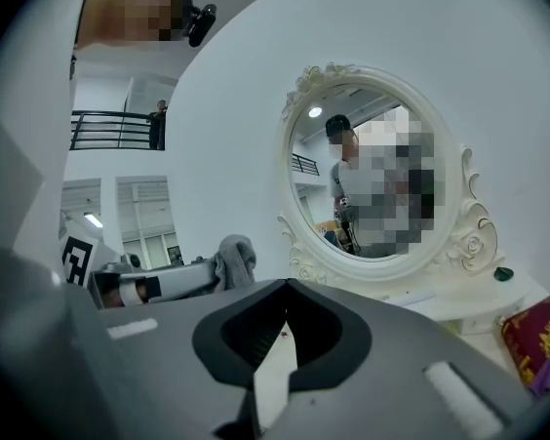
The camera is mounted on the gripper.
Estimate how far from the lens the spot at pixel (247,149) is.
61.9 centimeters
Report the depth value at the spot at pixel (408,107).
23.0 centimeters
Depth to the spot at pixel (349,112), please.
35.5 centimeters
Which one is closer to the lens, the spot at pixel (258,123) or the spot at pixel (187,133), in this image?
the spot at pixel (258,123)
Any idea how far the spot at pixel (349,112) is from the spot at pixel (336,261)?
47.3 centimeters
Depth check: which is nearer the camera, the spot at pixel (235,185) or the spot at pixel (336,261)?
the spot at pixel (336,261)
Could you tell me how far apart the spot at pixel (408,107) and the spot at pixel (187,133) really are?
155.5 centimeters
